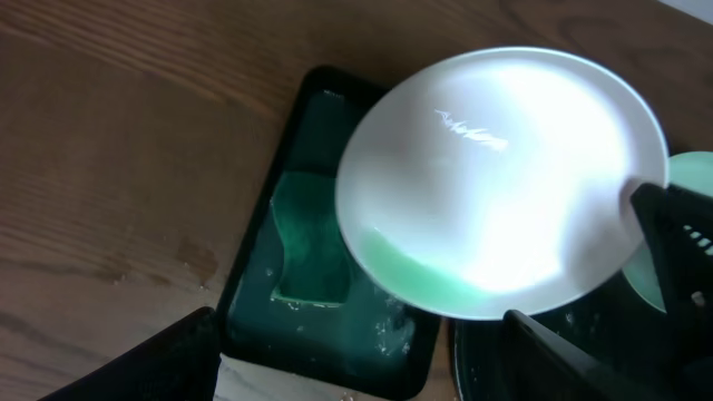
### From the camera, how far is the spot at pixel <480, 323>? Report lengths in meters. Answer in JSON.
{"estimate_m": 0.364}

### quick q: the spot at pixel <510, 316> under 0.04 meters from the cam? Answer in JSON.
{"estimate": false}

